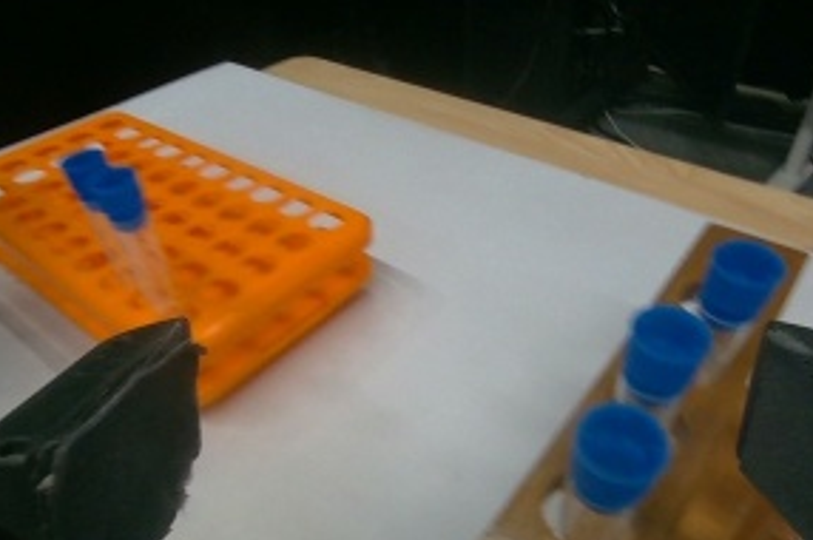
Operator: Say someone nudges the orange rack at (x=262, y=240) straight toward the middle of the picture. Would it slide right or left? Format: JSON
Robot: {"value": "right"}
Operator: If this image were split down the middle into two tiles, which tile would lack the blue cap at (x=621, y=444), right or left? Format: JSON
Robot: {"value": "left"}
